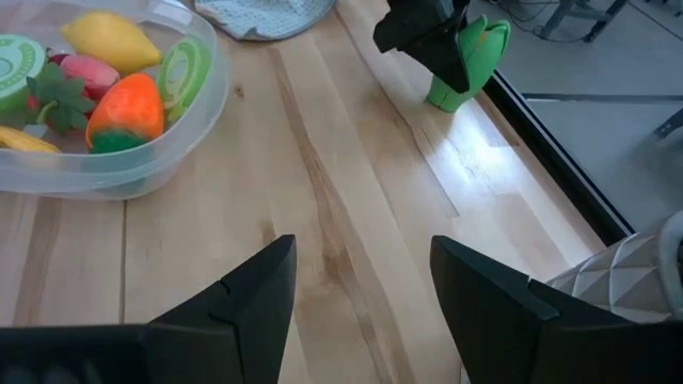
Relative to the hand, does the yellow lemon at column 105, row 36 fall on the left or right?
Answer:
For the yellow lemon at column 105, row 36, it's left.
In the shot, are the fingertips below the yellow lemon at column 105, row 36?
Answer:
Yes.
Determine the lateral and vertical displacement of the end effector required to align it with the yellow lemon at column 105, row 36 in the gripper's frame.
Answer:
Move 17.7 centimetres left and 7.2 centimetres up.
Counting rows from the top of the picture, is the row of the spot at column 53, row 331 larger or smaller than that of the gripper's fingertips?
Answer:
The row number is larger for the spot at column 53, row 331.
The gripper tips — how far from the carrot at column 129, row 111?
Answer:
Roughly 17.6 centimetres.
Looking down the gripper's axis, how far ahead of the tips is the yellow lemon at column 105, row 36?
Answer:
17.1 centimetres in the pointing direction.
